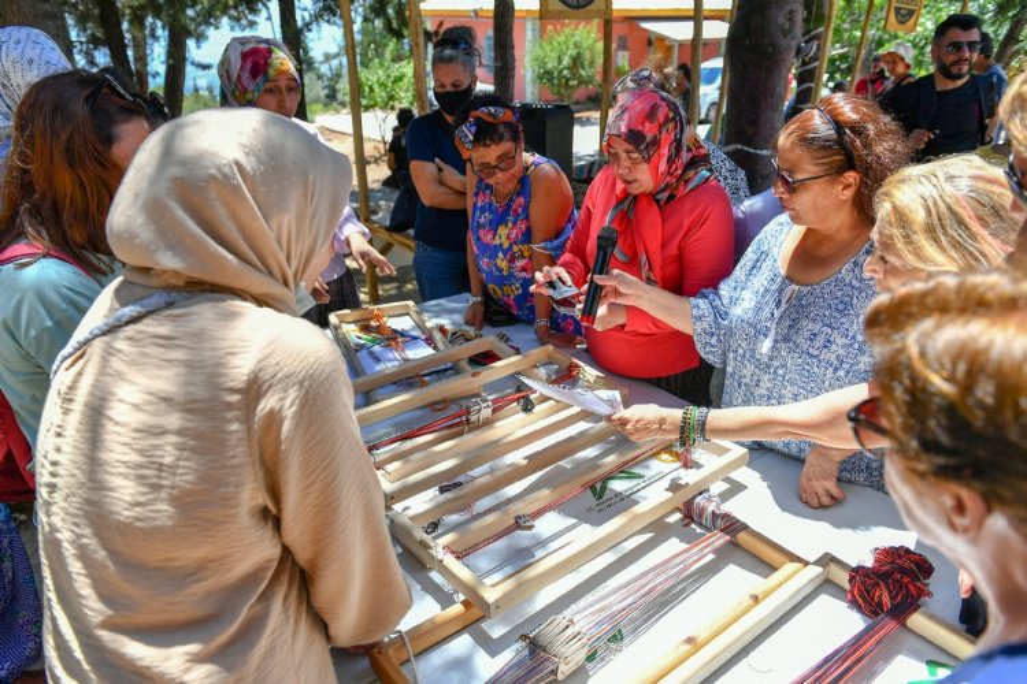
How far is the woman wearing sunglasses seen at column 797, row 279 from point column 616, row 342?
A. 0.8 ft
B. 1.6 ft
B
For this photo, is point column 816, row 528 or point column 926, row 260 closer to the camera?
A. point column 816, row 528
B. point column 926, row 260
B
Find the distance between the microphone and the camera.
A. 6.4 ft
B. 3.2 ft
A
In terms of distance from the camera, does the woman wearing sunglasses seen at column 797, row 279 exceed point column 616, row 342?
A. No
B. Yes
A
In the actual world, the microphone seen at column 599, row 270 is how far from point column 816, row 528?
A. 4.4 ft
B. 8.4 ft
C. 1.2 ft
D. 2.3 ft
D
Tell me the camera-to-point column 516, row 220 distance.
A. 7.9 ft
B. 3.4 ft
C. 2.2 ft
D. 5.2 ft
A
